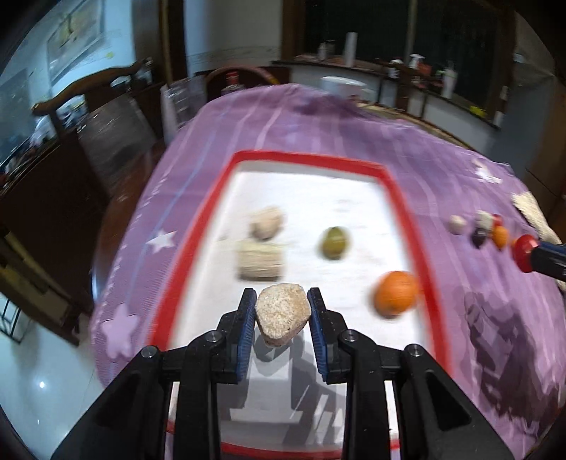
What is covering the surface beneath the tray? A purple cloth with a pattern of stars and stripes covers it.
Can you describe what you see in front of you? Dark gripper fingers hold a rough beige round object above a red-rimmed white tray with a few other small items in it, on a table with a purple cloth and chairs around it.
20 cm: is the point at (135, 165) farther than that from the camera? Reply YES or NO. YES
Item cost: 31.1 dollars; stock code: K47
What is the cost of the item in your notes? The item costs 31.1 dollars.
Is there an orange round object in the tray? Yes, there is an orange round object in the tray.
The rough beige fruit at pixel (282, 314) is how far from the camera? 9.7 cm
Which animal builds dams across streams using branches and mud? The beaver
